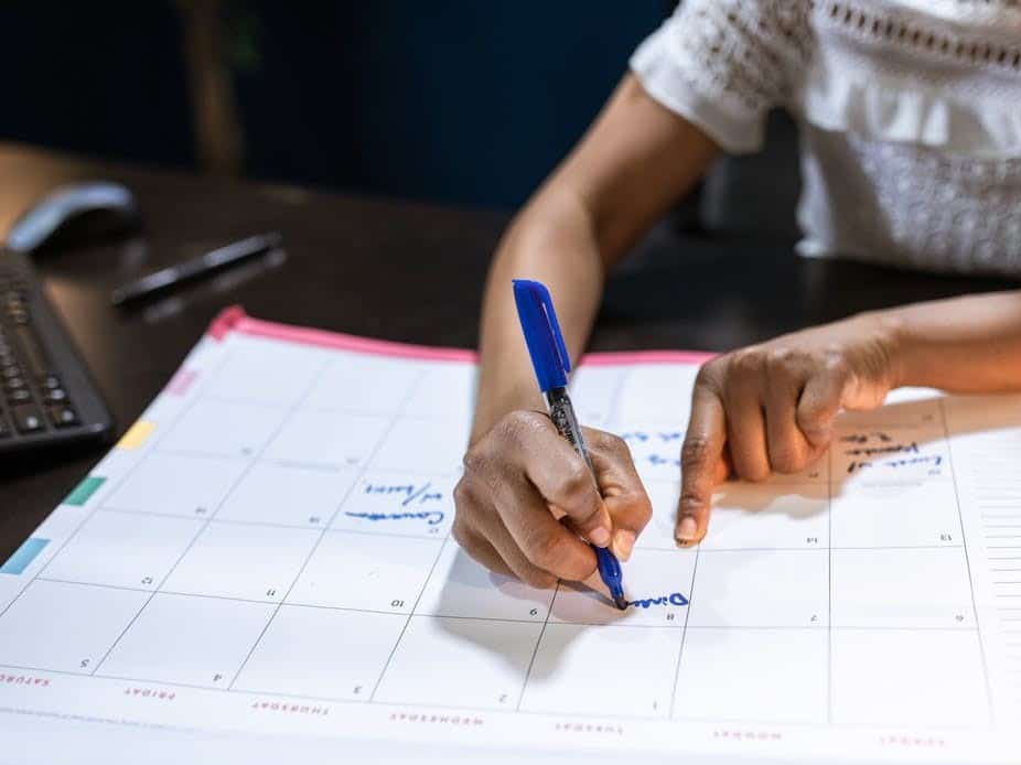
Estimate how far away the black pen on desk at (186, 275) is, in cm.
100.3
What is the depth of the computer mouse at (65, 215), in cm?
105.7
